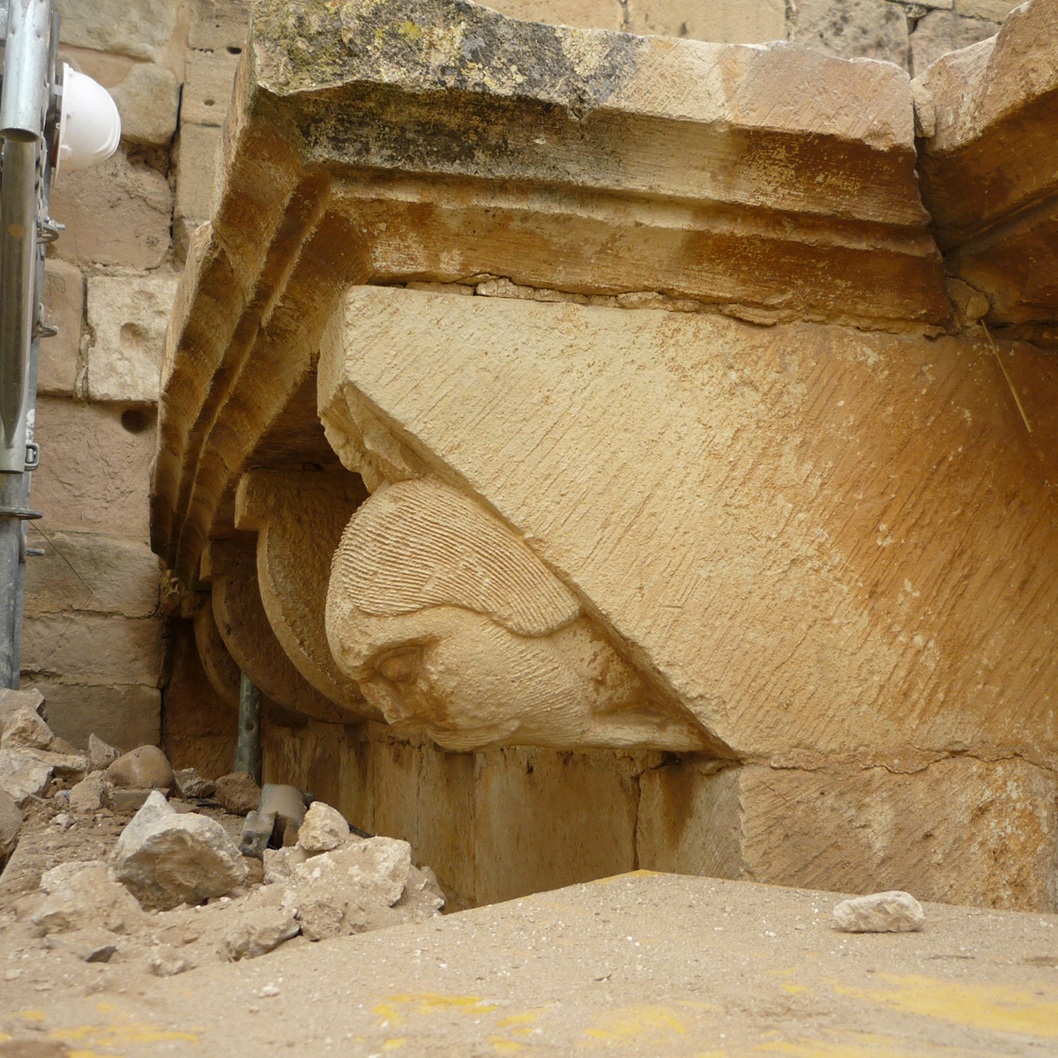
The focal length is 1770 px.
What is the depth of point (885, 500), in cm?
215.4
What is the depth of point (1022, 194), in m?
2.088
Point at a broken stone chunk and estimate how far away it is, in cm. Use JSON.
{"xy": [175, 857], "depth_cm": 200.9}
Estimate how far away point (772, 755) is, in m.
2.088
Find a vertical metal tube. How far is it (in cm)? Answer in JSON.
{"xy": [249, 729], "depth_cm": 356.4}
